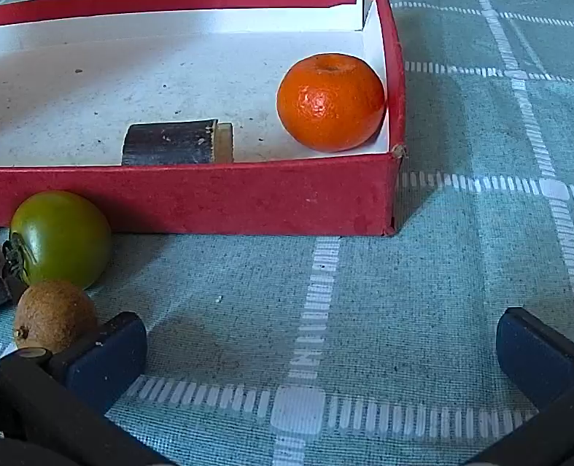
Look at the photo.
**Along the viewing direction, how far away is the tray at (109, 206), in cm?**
18.1 cm.

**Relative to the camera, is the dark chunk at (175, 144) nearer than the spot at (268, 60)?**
Yes.

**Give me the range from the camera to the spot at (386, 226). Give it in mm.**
186 mm.

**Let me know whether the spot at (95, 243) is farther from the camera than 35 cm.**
No.

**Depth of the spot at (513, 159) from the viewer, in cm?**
22.1 cm.

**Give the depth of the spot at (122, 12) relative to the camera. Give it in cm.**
32.0 cm.

